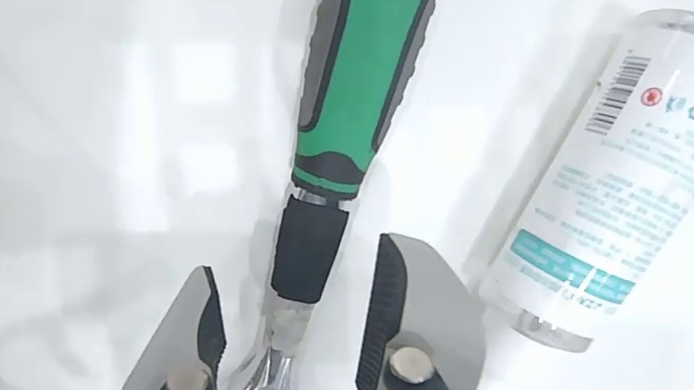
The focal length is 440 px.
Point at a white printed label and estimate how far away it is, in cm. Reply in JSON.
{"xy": [638, 172], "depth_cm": 11.5}
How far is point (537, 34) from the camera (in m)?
0.13
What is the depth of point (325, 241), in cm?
13.8
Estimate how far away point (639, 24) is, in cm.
11.8
